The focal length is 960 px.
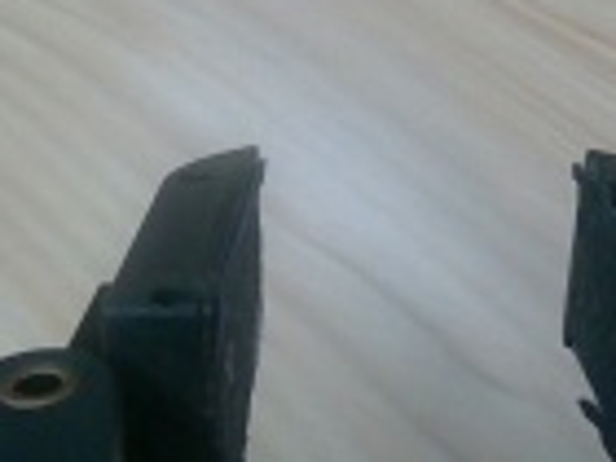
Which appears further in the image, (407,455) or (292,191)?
(292,191)

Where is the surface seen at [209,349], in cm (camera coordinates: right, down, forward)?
(-0.8, 0.9, 7.6)

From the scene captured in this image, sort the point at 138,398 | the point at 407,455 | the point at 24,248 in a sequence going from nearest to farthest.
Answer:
the point at 138,398 → the point at 407,455 → the point at 24,248

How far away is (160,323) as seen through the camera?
0.075 metres

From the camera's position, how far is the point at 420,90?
214mm

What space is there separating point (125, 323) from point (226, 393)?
1.1 cm

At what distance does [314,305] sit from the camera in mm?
190

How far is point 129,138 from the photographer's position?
0.211 m

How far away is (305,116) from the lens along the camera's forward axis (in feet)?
0.696

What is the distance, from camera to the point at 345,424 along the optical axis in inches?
7.03

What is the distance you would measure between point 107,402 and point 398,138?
14.6 centimetres

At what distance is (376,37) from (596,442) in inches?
4.04

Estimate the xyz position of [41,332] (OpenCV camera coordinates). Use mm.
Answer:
(-52, 20, 190)

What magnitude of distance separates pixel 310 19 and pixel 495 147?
55 millimetres

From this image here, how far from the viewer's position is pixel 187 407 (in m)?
0.077

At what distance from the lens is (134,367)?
0.076 meters

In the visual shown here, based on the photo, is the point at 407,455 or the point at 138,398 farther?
the point at 407,455

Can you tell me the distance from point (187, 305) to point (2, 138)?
0.498 feet

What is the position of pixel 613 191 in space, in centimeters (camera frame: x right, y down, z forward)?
(3.0, -0.4, 9.4)

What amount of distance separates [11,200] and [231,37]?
6.2cm

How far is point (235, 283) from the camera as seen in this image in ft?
0.282

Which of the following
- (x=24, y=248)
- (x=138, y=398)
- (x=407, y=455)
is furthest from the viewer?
(x=24, y=248)
